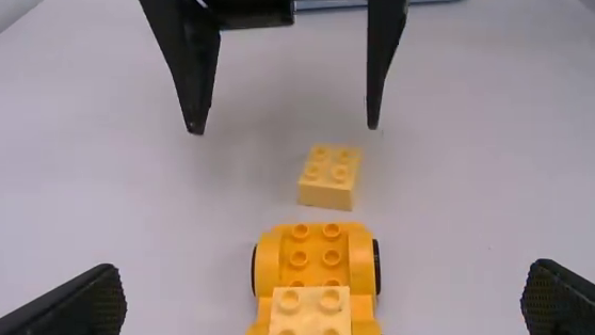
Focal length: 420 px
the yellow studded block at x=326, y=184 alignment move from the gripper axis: 2 millimeters to the right and 61 millimeters down
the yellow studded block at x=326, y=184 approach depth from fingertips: 136 millimeters
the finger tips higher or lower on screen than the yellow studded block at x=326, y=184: lower
